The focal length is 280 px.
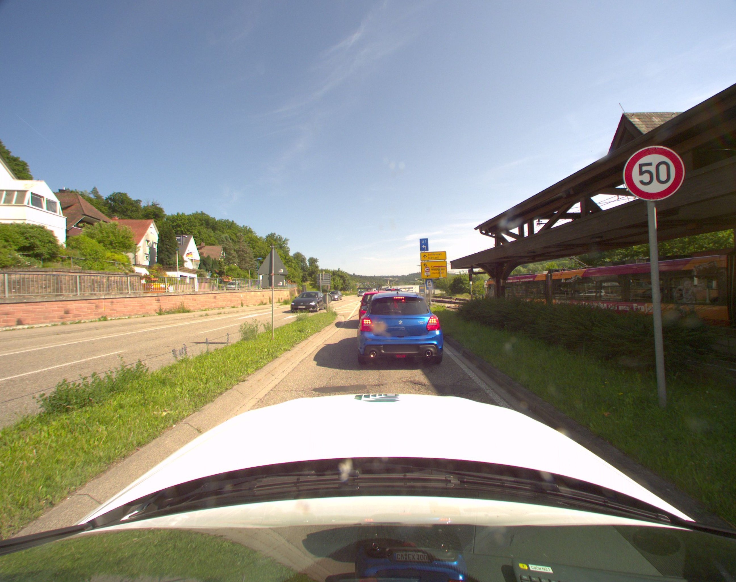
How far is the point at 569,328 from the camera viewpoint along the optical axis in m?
5.71

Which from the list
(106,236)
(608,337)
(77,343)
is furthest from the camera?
(106,236)

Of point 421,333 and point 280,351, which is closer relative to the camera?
point 421,333

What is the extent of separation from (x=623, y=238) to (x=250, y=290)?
26.9 m

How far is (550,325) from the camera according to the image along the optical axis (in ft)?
20.6

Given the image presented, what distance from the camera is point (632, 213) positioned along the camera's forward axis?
501 centimetres

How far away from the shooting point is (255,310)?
22214 millimetres

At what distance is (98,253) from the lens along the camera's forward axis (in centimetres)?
2148

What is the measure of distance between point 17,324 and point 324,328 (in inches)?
502

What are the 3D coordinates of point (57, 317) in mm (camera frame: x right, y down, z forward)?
(-14251, 1226, 12422)

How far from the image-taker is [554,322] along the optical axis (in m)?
5.95

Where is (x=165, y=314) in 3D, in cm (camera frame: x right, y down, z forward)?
(-1320, 155, 1746)

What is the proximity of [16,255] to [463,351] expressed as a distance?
2505 cm

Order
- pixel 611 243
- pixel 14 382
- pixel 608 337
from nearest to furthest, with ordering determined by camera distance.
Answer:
1. pixel 608 337
2. pixel 14 382
3. pixel 611 243

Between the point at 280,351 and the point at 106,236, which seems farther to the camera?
the point at 106,236

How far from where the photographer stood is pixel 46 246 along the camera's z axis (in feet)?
57.2

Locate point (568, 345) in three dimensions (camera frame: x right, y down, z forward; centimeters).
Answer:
(413, 118, 581)

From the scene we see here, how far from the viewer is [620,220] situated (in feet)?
17.3

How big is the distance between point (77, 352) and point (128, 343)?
123cm

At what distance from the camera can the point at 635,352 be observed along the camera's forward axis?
13.5 feet

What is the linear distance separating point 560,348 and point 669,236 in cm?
470

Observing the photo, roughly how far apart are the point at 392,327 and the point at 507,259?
8294mm

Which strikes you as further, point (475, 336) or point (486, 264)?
point (486, 264)
